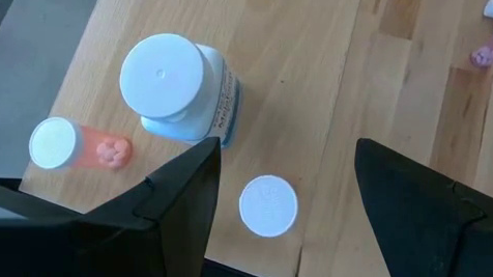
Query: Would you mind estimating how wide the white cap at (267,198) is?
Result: 2.6 cm.
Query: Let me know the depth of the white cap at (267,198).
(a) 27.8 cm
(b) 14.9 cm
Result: b
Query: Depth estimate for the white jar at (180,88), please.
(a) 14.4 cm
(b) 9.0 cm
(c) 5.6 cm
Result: a
